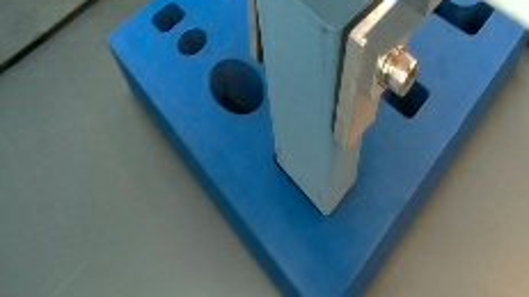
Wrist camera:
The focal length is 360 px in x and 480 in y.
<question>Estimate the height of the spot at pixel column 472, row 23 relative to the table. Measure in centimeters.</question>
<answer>3</answer>
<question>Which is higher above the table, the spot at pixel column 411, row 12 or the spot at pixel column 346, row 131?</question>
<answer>spot at pixel column 411, row 12</answer>
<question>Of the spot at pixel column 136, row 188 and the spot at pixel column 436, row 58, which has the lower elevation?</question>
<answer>spot at pixel column 136, row 188</answer>
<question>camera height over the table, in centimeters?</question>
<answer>22</answer>
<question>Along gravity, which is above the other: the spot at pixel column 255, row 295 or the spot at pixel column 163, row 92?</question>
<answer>spot at pixel column 163, row 92</answer>
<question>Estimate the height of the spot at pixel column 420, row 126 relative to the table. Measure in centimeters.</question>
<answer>5</answer>
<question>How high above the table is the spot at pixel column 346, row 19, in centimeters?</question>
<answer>14</answer>
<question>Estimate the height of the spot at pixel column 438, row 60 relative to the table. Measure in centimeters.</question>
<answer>5</answer>
